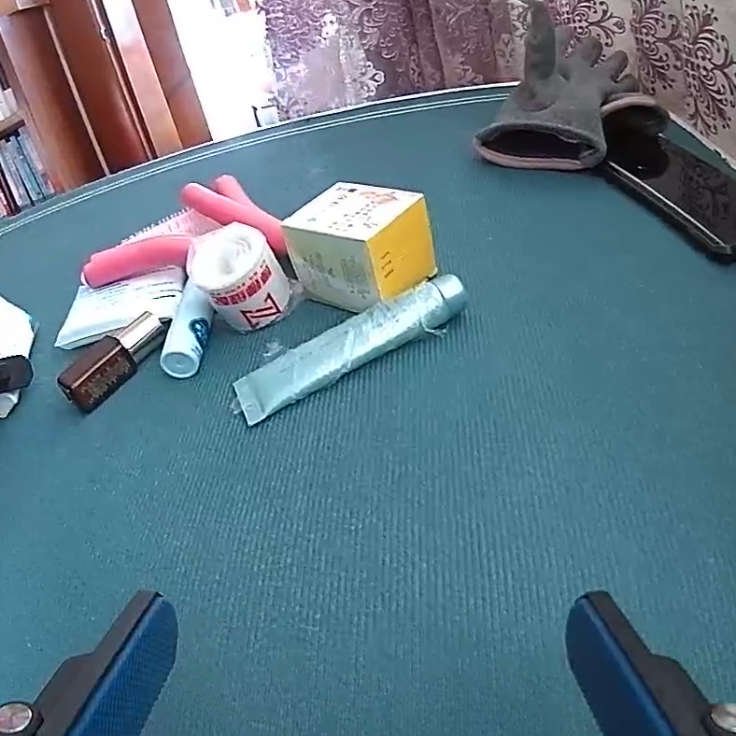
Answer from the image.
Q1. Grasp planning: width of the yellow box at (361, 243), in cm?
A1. Maybe 6.6 cm.

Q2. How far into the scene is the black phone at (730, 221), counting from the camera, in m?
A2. The camera is 0.247 m from the black phone at (730, 221).

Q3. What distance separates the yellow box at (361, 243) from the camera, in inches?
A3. Somewhere near 8.9 in.

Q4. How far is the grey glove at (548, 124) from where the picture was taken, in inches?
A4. About 11.9 in.

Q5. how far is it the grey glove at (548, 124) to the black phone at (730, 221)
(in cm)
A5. Close to 12.7 cm.

